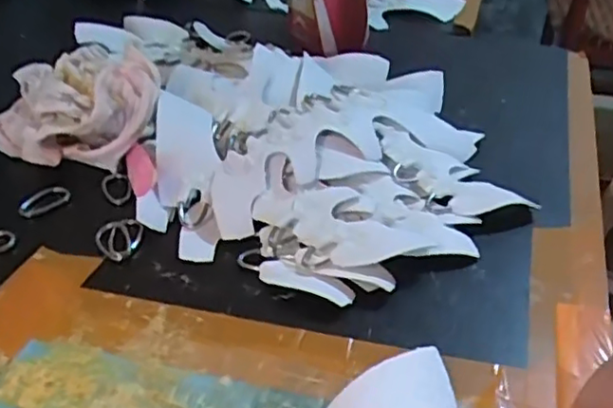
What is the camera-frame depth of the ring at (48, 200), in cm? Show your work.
Opposite edges: (19, 213), (68, 190)
True size across the line of sight ≈ 3.6 cm
Size in the image = sqrt((68 - 19)^2 + (213 - 190)^2) = 54 px
Focal length ≈ 650 px
Depth = focal length * true size / size in the image = 650 * 3.6 / 54 = 43.3 cm
